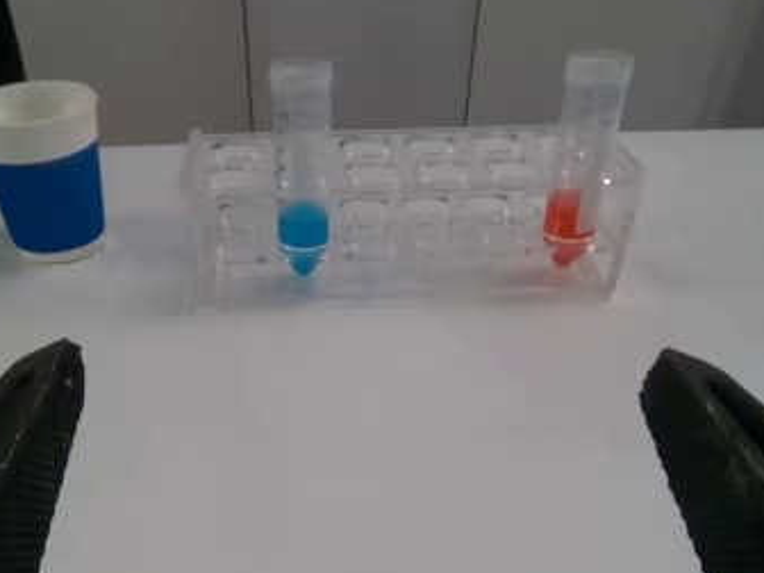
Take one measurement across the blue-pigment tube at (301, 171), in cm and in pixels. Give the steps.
True size ≈ 11.1 cm
Endpoints: (301, 60), (301, 276)
Apparent size = 276 - 60 = 216 px
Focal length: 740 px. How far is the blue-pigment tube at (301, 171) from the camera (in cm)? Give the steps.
Depth = focal length * true size / apparent size = 740 * 11.1 / 216 = 38.0 cm
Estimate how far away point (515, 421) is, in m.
0.339
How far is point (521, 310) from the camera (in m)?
0.407
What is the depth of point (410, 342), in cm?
38.7
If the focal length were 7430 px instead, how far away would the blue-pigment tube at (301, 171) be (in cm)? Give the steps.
Depth = focal length * true size / apparent size = 7430 * 11.1 / 216 = 381.8 cm
